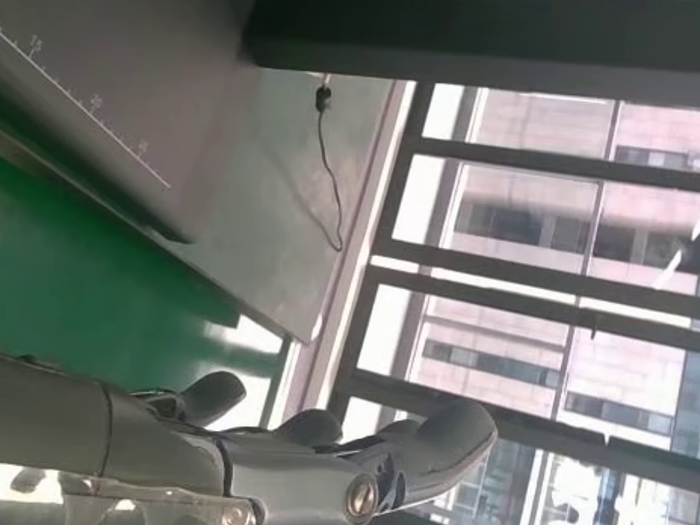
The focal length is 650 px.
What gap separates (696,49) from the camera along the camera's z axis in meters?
0.36

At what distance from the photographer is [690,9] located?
0.37m

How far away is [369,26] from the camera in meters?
0.42

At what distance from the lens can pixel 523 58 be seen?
1.275 feet
